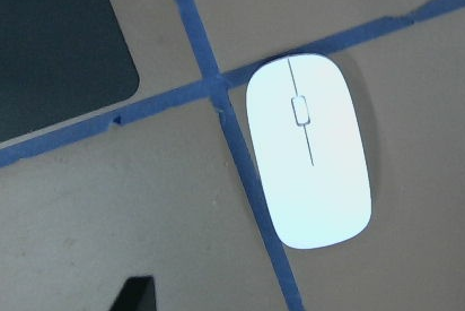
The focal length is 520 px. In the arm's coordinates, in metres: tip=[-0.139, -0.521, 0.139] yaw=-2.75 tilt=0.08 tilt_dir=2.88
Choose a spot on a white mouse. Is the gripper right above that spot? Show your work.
White mouse: pixel (301, 117)
Going straight down, the gripper lands at: (280, 163)
Gap right in the image ≈ 0.012 m
Gap up in the image ≈ 0.026 m
Image right, in the arm's axes = (cos(yaw), sin(yaw)) = (cos(-2.75), sin(-2.75)) = (-0.924, -0.382)
Image up, in the arm's axes = (-sin(yaw), cos(yaw)) = (0.382, -0.924)
Move = gap right × image right + gap up × image up = 0.012 × (-0.924, -0.382) + 0.026 × (0.382, -0.924) = (-0.001, -0.029) m
Goal = tip + move = (-0.139, -0.521) + (-0.001, -0.029) = (-0.140, -0.550) m
Length of the move = √((-0.001)² + (-0.029)²) = 0.029 m
Lined up (within 0.02 m)? 0.029 ≥ 0.02, so no
